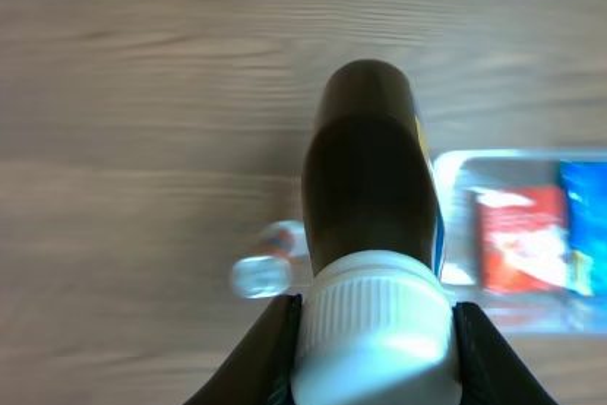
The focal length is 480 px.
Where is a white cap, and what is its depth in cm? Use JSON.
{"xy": [378, 347], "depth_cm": 7.4}
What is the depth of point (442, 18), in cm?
43.8
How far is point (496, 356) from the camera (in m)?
0.070
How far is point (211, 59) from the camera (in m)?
0.425
